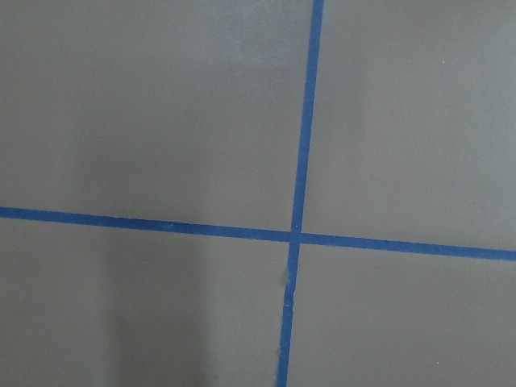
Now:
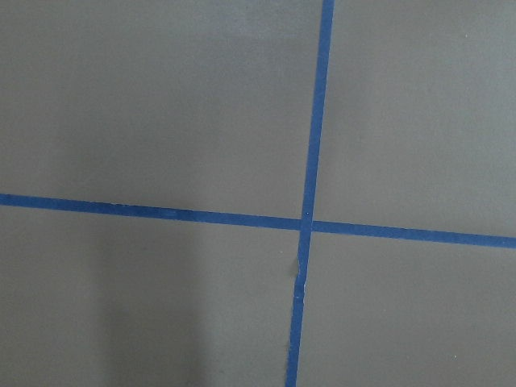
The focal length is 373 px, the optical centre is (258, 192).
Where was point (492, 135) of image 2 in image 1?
[468, 153]
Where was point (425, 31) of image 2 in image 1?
[404, 58]
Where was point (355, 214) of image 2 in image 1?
[341, 227]
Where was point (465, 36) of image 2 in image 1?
[442, 63]
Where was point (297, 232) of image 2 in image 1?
[287, 244]
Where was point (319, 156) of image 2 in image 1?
[307, 173]
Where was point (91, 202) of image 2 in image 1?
[95, 216]
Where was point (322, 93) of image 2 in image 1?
[309, 115]
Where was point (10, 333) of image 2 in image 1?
[17, 339]
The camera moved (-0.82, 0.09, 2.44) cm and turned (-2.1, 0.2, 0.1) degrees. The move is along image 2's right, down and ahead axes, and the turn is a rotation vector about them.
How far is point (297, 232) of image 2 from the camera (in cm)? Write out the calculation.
Same point in image 1: (287, 244)
Lens distortion: small
Corrected for the turn = (287, 244) rotated by (2.1, -0.2, -0.1) degrees = (286, 230)
Parallax in x = 286 − 297 = -11 px
Pixels from centre = 286 − 258 = 28 px
Depth = (focal length × move right − pixels from centre × move ahead) ÷ parallax = (373 × (-0.82) − 28 × 2.44) ÷ (-11) = (-305.86 − 68.32) ÷ (-11) = -374.18 ÷ (-11) = 34.0 cm
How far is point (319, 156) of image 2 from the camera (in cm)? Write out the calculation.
Same point in image 1: (307, 173)
Lens distortion: small
Corrected for the turn = (307, 173) rotated by (2.1, -0.2, -0.1) degrees = (306, 159)
Parallax in x = 306 − 319 = -13 px
Pixels from centre = 306 − 258 = 48 px
Depth = (focal length × move right − pixels from centre × move ahead) ÷ parallax = (373 × (-0.82) − 48 × 2.44) ÷ (-13) = (-305.86 − 117.12) ÷ (-13) = -422.98 ÷ (-13) = 32.5 cm
